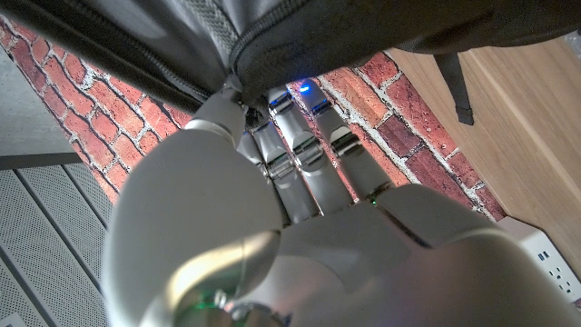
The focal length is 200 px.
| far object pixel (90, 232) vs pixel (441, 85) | Pixel (90, 232). |
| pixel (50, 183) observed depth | 1147 mm. |
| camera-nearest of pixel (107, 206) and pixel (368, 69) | Pixel (368, 69). |
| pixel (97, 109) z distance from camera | 581 mm. |
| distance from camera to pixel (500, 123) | 307 mm. |
